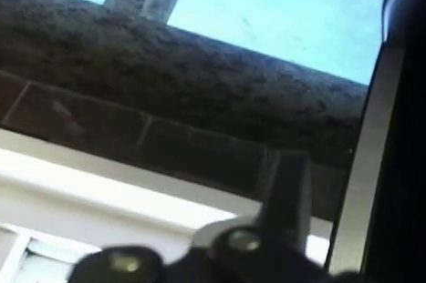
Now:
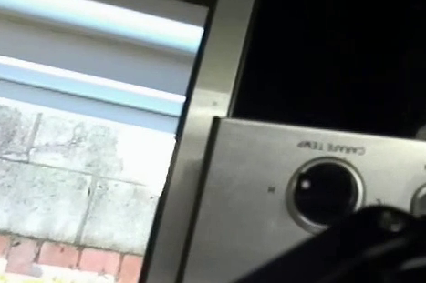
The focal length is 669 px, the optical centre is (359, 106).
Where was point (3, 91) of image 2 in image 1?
hidden
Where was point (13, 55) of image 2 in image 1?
hidden
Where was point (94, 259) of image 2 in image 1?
out of view
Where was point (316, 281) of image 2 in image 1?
on the gripper
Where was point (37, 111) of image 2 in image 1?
out of view
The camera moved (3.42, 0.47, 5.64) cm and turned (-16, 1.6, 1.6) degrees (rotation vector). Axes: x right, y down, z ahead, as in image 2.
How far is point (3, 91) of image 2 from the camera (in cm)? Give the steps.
In image 1: hidden, so can't triangulate
Estimated depth ≈ 52.5 cm
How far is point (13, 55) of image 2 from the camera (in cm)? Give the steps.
In image 1: hidden, so can't triangulate
Estimated depth ≈ 48.2 cm
